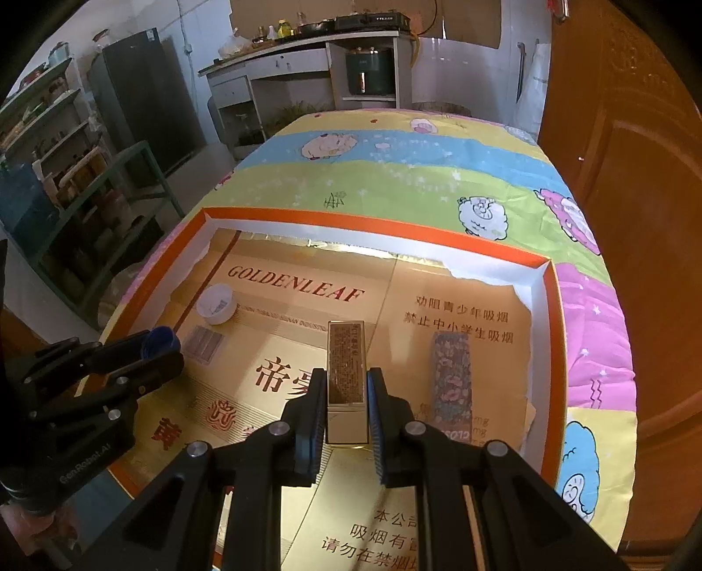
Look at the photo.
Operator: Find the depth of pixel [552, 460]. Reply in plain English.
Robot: The distance from the camera to pixel [552, 460] comes out to 86 mm.
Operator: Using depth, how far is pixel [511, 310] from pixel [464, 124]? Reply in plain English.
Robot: distance from pixel [511, 310] to pixel [464, 124] is roughly 405 mm
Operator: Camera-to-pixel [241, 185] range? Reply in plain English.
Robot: The distance between the lens and pixel [241, 185] is 312 mm.
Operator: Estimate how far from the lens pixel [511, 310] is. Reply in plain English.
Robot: The camera is separated from pixel [511, 310] by 160 mm.
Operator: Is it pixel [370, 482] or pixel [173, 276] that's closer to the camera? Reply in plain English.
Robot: Of pixel [370, 482] and pixel [173, 276], the camera is closer to pixel [370, 482].
